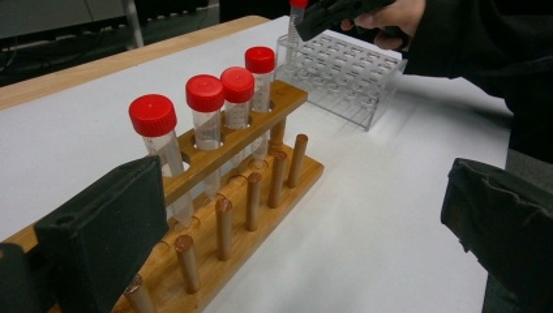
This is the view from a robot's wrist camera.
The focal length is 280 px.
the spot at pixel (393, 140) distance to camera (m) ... 0.356
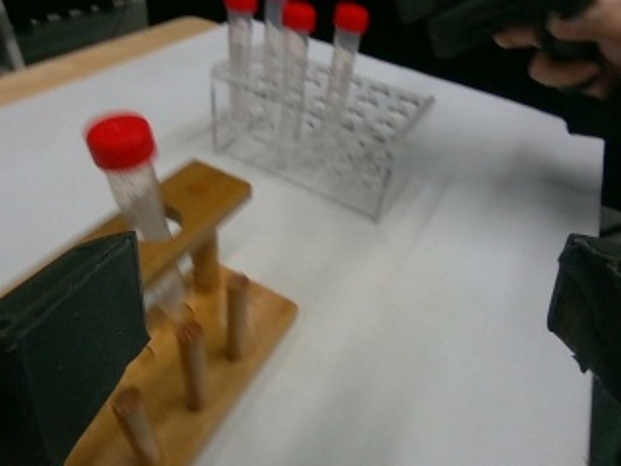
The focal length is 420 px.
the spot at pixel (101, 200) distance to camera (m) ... 0.302
